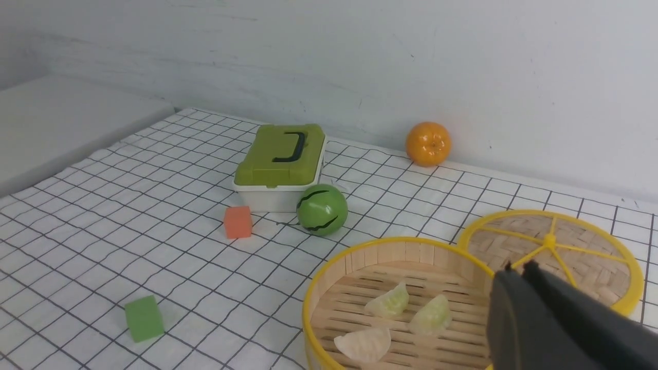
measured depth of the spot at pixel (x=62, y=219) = 0.80m
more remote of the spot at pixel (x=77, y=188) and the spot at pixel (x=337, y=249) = the spot at pixel (x=77, y=188)
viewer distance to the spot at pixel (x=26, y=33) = 1.41m
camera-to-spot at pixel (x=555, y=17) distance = 0.67m
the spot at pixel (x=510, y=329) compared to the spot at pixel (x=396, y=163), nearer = the spot at pixel (x=510, y=329)
